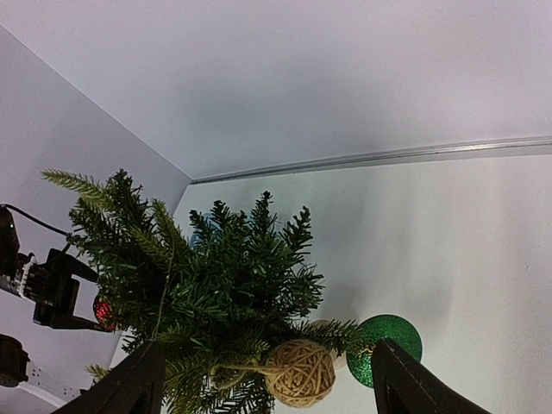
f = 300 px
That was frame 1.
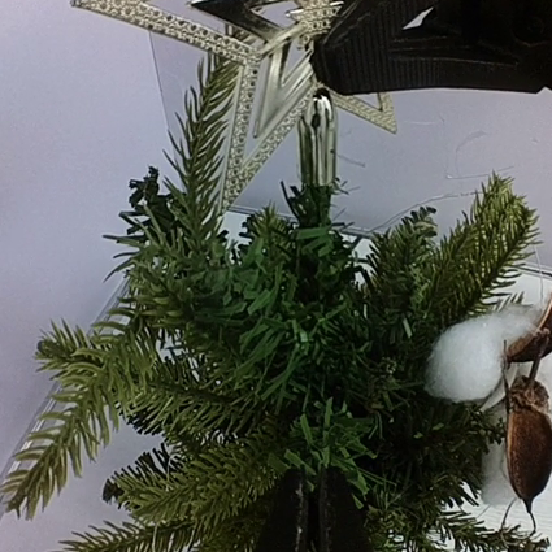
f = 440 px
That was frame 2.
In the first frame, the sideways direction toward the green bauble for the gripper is right.
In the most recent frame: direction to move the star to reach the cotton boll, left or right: right
